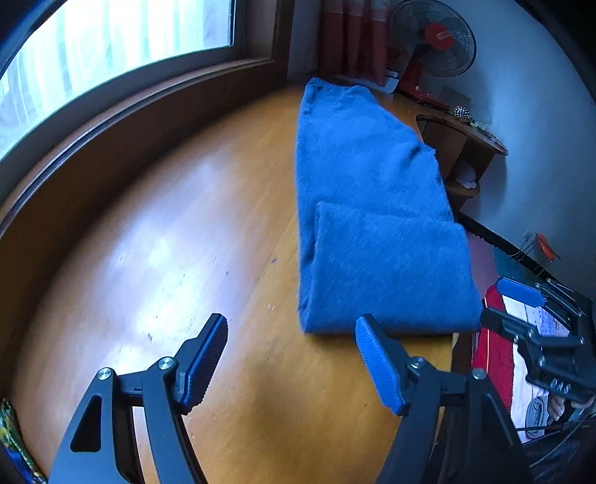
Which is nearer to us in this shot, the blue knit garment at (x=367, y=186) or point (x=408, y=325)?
point (x=408, y=325)

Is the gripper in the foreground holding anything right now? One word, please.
No

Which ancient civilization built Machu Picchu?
The Inca

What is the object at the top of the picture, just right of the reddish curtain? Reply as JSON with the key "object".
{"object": "electric fan"}

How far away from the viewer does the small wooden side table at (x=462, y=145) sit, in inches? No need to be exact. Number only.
29

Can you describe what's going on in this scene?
A wide-angle view looks over a shiny wooden surface beside a bright window, with a folded piece of blue fabric lying on it. Dark gripper fingers with blue pads reach in from the bottom, and another similar gripper shows at the right edge. Farther back there are a reddish curtain, some wooden furniture and a pale wall.

